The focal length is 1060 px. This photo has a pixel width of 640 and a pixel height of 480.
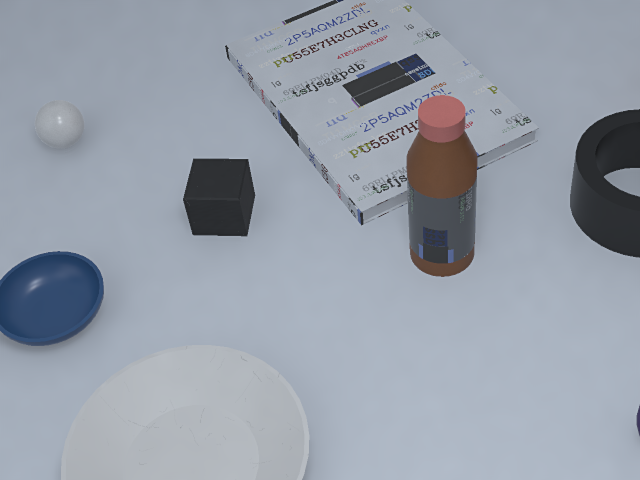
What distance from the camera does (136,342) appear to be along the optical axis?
748 millimetres

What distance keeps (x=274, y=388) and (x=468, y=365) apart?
5.16 inches

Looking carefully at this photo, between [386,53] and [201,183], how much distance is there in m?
0.22

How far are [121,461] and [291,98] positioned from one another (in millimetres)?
341

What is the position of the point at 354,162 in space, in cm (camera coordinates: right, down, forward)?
(2.7, -6.0, 82.3)

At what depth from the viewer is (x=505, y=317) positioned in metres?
0.73

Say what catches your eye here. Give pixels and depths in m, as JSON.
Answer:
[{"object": "bowl", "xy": [49, 298], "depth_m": 0.776}, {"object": "bottle", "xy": [442, 189], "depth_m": 0.693}]

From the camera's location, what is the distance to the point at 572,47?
911 millimetres

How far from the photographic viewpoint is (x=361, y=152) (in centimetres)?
83.0

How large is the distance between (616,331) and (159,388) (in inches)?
12.16

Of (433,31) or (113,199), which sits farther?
(433,31)

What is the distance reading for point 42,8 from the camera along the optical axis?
1.02 metres

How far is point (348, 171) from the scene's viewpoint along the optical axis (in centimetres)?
81.8

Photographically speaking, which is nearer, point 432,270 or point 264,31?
point 432,270

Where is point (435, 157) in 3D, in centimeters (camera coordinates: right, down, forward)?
(7.4, -5.3, 68.1)

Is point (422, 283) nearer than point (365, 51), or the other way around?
point (422, 283)

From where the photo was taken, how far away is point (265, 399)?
690 millimetres

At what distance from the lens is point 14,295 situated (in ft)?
2.54
